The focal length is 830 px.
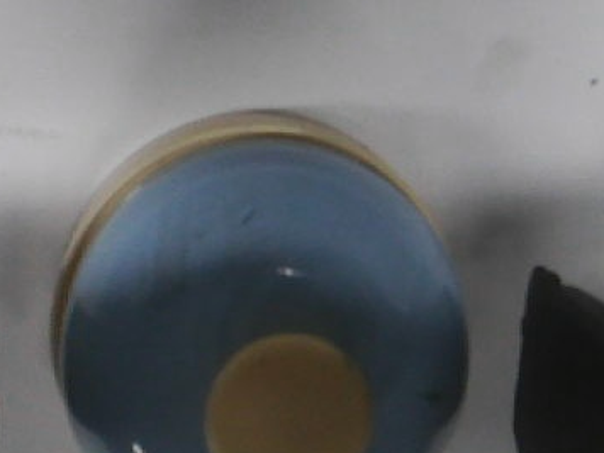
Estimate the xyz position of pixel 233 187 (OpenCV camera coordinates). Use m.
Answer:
(-0.009, -0.005, 0.110)

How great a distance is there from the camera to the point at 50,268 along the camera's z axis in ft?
0.458

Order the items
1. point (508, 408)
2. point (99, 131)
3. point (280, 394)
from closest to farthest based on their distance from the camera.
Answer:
point (280, 394)
point (99, 131)
point (508, 408)

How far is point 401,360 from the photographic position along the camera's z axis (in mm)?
110

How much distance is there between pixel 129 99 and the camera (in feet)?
0.443

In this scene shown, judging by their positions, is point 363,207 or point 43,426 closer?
point 363,207

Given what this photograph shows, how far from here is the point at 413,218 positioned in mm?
119

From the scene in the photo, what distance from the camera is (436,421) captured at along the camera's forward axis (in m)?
0.116

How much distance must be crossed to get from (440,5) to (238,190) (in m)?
0.054

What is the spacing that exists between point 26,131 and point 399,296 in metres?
0.067

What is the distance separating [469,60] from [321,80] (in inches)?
1.01

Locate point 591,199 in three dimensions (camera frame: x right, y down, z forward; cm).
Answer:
(5.1, -0.5, 15.1)

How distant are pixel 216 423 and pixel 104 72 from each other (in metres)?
0.062

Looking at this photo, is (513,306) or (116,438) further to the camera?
(513,306)

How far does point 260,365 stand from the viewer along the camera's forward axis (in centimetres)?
10.2

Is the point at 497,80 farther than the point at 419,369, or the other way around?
the point at 497,80

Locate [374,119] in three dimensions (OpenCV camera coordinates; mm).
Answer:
(12, -18, 142)

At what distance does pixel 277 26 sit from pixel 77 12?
0.033 m

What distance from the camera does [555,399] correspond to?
107 mm

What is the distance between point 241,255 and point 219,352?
0.012 metres

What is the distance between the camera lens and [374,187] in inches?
4.57

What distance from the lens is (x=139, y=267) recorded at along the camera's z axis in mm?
106

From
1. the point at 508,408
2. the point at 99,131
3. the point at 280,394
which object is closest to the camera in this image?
the point at 280,394
